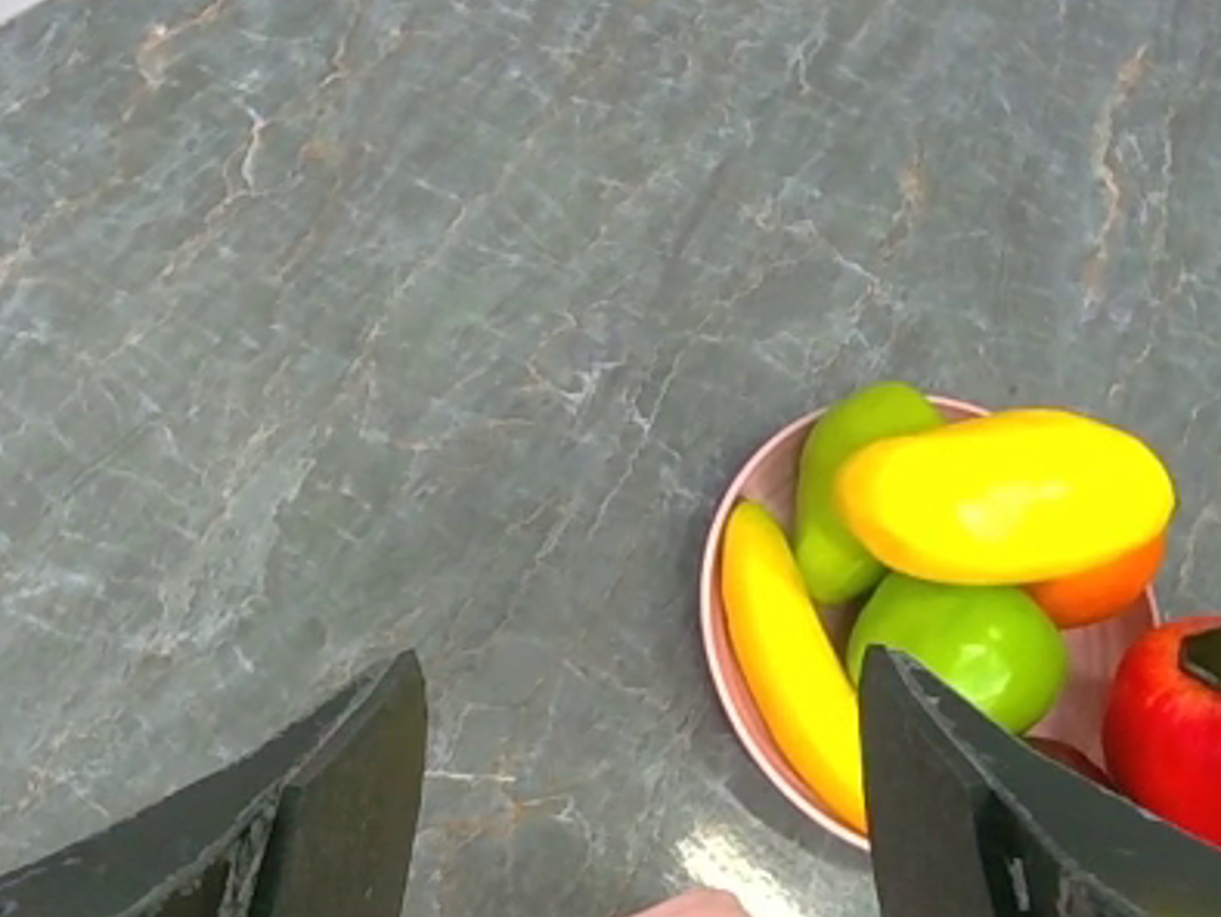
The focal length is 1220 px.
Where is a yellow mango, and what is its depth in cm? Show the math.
Location: (1024, 494)
Edges: (850, 531), (1163, 468)
Apparent span = √((1163 - 850)² + (531 - 468)²) = 319 px
Real span ≈ 11.2 cm
Depth = focal length × real span / apparent span = 1220 × 11.2 / 319 = 42.8 cm
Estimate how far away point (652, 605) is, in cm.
50.0
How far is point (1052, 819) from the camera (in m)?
0.092
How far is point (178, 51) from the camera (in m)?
0.548
